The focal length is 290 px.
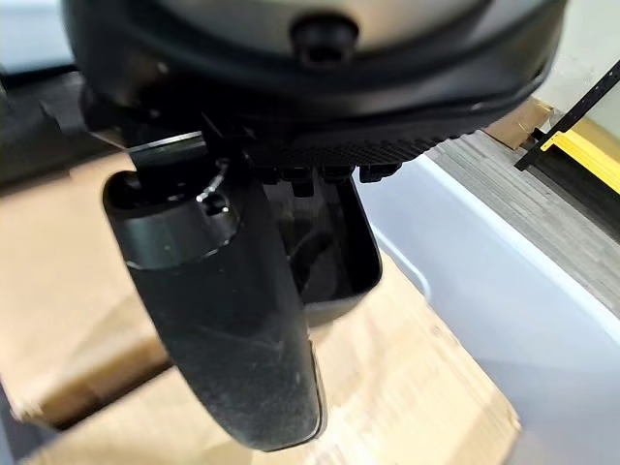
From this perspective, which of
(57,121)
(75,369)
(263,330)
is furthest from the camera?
(57,121)

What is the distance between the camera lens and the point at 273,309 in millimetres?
66

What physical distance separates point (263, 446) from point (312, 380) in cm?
3.3

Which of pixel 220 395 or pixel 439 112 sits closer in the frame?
pixel 439 112

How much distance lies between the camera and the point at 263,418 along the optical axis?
8.4 centimetres

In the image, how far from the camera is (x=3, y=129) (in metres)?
0.232

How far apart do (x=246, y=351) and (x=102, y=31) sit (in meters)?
0.064

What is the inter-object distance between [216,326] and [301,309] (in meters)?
0.024

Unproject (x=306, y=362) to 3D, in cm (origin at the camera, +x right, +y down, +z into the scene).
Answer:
(-0.1, 3.3, 8.1)

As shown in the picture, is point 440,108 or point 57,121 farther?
point 57,121

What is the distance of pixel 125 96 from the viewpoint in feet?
0.166

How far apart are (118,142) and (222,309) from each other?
3.9 cm

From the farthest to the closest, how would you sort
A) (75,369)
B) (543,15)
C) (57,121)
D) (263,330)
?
(57,121), (75,369), (263,330), (543,15)

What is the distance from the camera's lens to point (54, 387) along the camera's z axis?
0.571 ft

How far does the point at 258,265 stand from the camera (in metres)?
0.061

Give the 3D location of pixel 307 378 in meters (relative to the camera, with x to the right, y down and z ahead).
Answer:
(0.000, 0.039, 0.083)

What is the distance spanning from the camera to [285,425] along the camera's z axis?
89 millimetres

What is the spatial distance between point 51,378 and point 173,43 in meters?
0.219

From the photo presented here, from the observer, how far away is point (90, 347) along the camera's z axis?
18.8 cm

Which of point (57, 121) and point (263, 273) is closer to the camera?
point (263, 273)

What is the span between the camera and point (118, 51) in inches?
1.75

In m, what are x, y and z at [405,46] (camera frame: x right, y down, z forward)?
(0.014, -0.029, 0.044)
